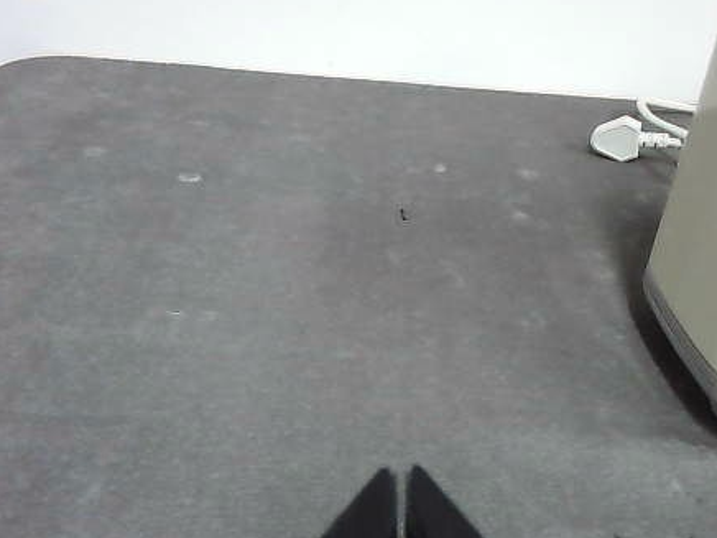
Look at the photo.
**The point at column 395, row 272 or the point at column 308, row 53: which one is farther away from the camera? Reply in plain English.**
In terms of distance to the camera, between the point at column 395, row 272 and the point at column 308, row 53 the larger belongs to the point at column 308, row 53.

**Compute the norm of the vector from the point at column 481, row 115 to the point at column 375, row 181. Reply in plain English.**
The distance separating the point at column 481, row 115 and the point at column 375, row 181 is roughly 180 mm.

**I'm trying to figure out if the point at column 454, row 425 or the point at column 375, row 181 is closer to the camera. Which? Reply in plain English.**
Checking the point at column 454, row 425 against the point at column 375, row 181, the one with less depth is the point at column 454, row 425.

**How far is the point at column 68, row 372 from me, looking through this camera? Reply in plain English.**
Relative to the camera, the point at column 68, row 372 sits at a depth of 330 mm.

